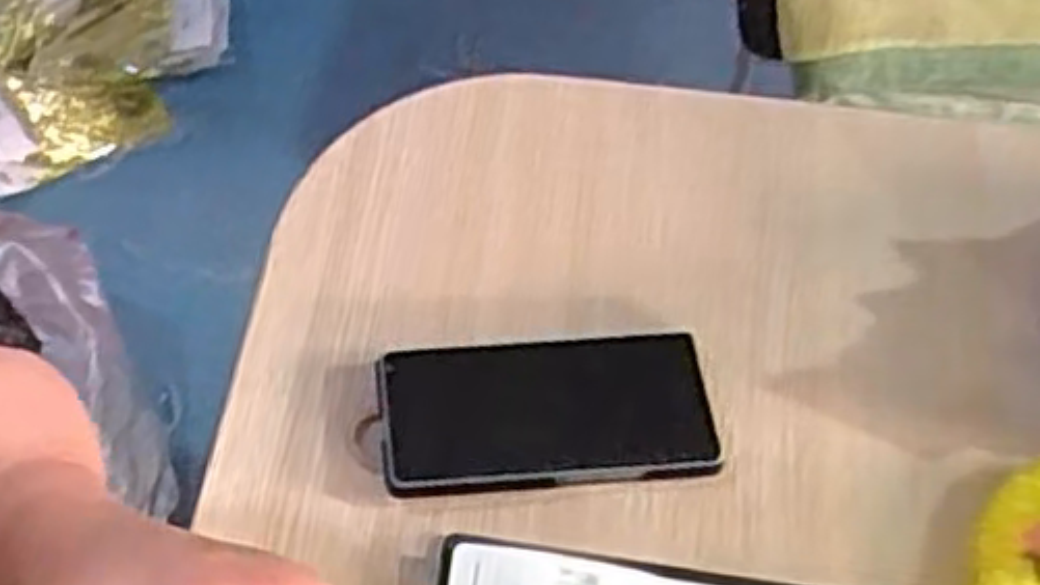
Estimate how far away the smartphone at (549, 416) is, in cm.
64.7
